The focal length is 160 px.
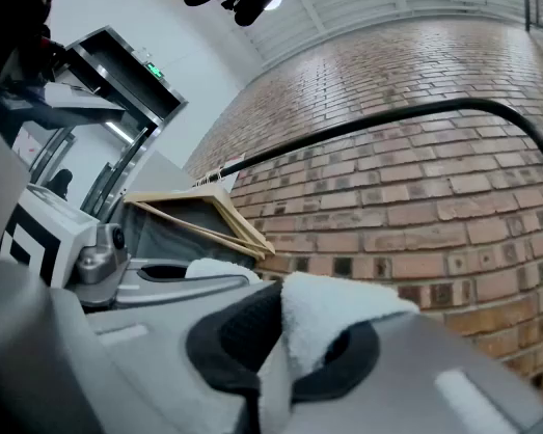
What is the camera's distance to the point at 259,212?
2.018 ft

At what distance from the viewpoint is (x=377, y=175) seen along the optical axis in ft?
1.242

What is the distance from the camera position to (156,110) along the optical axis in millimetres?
1882

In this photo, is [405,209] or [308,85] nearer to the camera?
[405,209]

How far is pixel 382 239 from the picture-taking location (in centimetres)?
31.1

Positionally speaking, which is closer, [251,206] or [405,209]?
[405,209]

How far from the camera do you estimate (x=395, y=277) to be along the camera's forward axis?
0.263 metres

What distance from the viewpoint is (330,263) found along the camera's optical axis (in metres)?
0.367

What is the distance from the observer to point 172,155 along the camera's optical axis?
81.58 inches

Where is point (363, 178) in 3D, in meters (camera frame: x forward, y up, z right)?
(0.402, 0.112, 0.269)

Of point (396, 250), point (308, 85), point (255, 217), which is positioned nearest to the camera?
point (396, 250)

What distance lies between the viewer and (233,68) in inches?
102.27

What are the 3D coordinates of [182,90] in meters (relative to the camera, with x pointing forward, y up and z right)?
(2.025, 2.087, -1.579)

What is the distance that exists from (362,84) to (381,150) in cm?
57.5

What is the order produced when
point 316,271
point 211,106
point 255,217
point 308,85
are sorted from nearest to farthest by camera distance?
point 316,271 → point 255,217 → point 308,85 → point 211,106

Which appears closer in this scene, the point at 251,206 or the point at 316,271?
the point at 316,271

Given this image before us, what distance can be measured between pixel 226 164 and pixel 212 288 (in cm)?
104.8

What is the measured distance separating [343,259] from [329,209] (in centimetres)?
14.9

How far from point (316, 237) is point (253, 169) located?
1.718ft

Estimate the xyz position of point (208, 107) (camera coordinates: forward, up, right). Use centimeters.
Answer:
(237.0, 193.6, -118.5)

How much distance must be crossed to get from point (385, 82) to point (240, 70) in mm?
3716

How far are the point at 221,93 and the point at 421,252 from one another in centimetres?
361.4

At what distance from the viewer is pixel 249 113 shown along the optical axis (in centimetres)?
141.8
